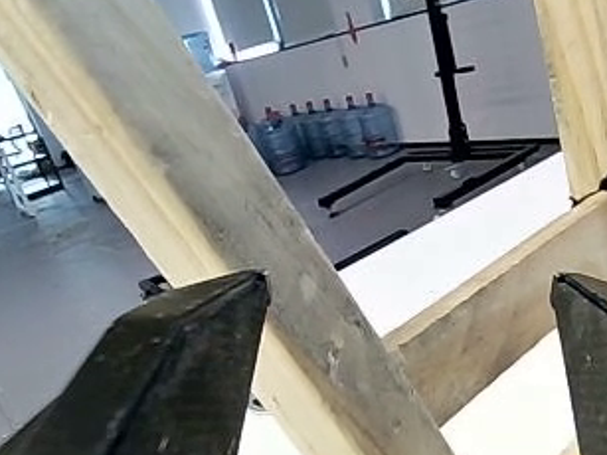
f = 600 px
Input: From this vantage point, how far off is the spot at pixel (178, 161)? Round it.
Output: About 11 cm from the camera.
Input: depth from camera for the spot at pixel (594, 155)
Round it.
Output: 19 cm or so.
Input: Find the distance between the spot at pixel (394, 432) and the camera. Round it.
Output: Maybe 12 cm.
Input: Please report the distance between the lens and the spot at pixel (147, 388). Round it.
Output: About 7 cm from the camera.
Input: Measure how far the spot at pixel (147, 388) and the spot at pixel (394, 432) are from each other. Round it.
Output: ~7 cm
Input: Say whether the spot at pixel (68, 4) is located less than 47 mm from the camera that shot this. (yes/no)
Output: No
